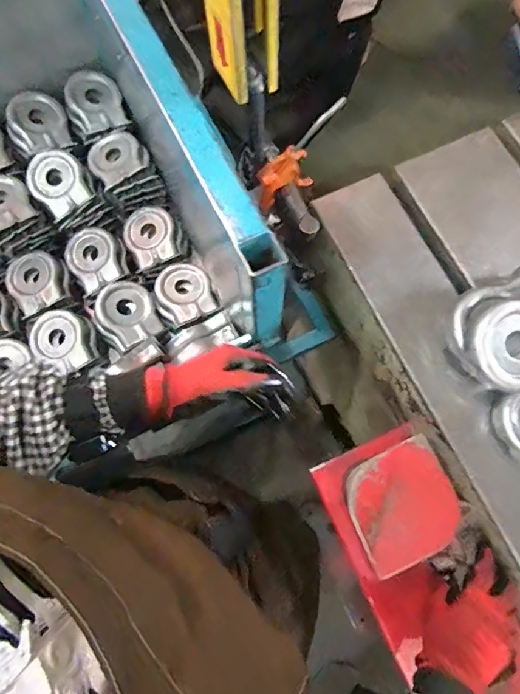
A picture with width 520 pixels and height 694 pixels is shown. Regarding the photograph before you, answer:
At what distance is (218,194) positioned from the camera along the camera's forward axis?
44.8 cm

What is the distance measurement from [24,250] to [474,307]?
29.23 inches

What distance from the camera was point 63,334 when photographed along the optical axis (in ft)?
2.46

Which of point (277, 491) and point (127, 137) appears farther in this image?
point (277, 491)

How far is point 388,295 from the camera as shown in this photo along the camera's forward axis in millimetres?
565

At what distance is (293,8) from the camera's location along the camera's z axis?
2.406 ft

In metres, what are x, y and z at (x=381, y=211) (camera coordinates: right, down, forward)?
(0.162, -0.181, 0.578)

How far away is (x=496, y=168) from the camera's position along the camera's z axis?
61.1 cm

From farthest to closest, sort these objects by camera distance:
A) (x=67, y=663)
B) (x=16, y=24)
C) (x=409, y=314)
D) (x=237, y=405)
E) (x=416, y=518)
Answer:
(x=237, y=405)
(x=16, y=24)
(x=409, y=314)
(x=416, y=518)
(x=67, y=663)

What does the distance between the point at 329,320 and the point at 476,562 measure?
1.446 feet

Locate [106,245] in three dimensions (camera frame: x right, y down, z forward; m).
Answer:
(-0.285, -0.188, 0.799)

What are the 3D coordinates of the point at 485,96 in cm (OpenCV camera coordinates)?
(69.5, -77.3, 133.5)

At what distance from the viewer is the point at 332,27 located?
0.81m

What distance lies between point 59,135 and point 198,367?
0.61 metres

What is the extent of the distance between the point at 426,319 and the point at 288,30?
1.937 ft

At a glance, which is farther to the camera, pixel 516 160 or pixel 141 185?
pixel 141 185

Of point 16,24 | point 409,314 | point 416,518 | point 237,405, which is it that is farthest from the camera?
point 237,405

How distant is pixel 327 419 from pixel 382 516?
0.82 m

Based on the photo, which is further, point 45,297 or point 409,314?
point 45,297

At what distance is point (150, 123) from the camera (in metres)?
0.78

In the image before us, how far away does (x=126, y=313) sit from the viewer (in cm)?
77.5

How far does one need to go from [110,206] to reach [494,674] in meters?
0.86

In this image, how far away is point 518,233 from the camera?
57.9 cm
